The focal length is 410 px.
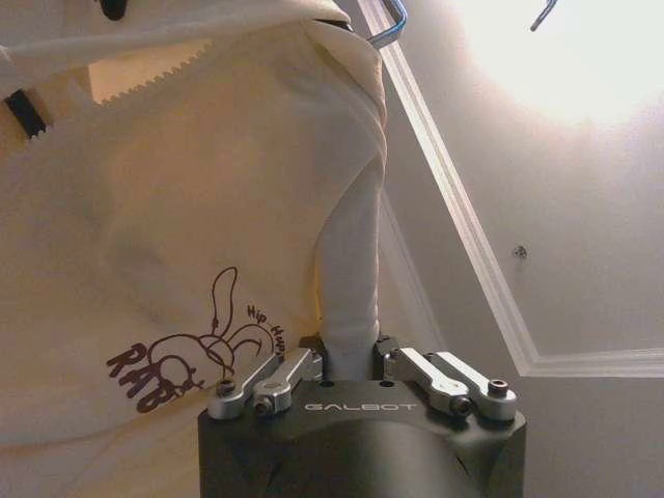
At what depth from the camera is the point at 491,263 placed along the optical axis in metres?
2.166

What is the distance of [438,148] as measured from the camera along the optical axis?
7.433ft

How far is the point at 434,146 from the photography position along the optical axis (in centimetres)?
227.1
